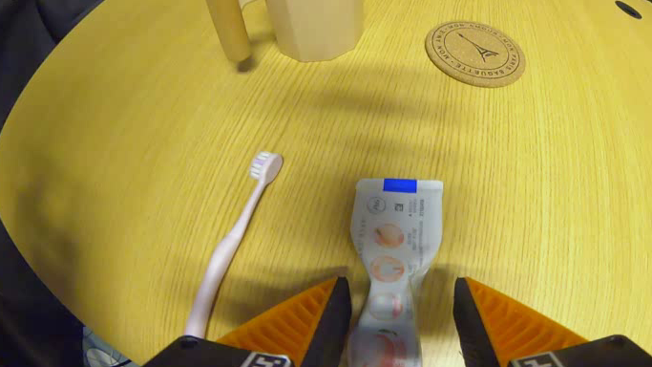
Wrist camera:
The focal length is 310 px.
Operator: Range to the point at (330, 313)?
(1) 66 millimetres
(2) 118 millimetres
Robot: (2)
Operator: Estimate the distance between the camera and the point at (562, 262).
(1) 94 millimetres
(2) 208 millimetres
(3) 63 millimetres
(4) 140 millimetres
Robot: (4)
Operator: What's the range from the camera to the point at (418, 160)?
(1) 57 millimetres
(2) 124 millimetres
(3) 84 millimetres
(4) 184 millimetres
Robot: (4)
